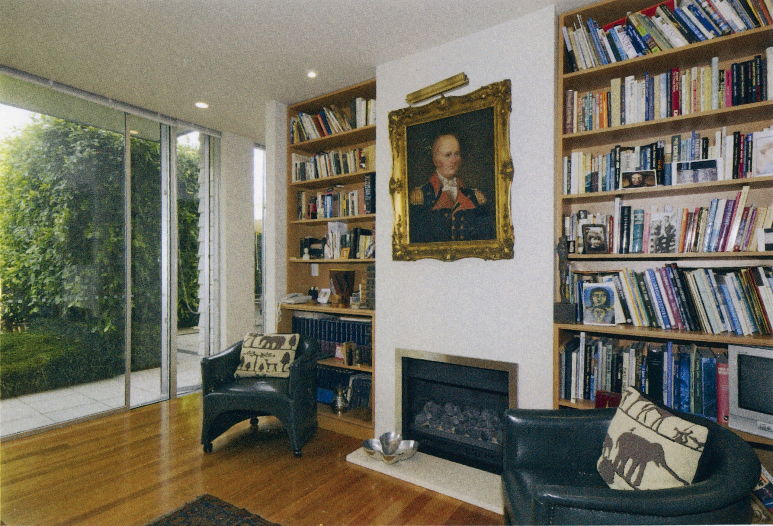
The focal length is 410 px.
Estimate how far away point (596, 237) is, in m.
2.297
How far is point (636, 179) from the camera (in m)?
2.184
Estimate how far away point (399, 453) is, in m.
2.738
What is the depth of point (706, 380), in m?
1.959
